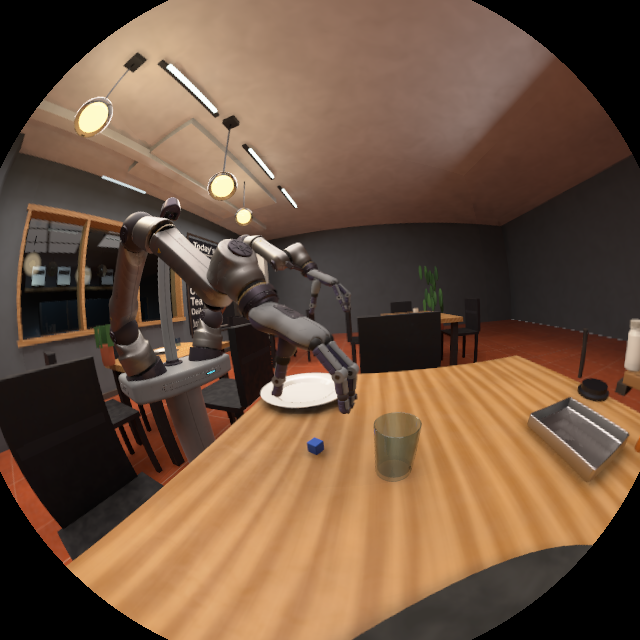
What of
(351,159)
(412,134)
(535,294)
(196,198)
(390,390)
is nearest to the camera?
(390,390)

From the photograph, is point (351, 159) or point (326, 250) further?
point (326, 250)

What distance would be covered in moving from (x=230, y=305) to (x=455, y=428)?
5.853m

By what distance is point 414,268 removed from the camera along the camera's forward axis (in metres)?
6.137

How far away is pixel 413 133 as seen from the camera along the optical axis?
80.56 inches

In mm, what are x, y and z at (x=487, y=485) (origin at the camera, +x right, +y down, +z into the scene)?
(228, 225, 162)

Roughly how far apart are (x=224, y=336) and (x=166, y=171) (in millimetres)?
4074

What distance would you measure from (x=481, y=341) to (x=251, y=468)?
472.0 centimetres

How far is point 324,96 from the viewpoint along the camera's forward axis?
1.473 metres

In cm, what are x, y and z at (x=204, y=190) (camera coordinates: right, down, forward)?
(-202.9, -227.5, 288.2)

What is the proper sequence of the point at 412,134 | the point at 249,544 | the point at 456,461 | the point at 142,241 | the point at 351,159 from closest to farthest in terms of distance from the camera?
the point at 249,544, the point at 456,461, the point at 142,241, the point at 412,134, the point at 351,159

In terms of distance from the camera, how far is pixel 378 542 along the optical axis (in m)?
0.134

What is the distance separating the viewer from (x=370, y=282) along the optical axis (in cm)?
645.9

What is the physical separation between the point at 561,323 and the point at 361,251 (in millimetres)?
6552

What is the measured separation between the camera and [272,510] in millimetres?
195

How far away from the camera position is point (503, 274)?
5.441 m

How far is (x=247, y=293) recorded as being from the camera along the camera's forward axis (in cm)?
28.8

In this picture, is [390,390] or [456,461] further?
[390,390]

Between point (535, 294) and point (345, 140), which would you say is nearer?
point (345, 140)

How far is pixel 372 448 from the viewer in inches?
12.60

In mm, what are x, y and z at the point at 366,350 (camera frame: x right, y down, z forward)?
(215, 141, 965)

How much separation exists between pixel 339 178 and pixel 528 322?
6.908 m

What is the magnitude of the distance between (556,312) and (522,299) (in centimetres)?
169.3
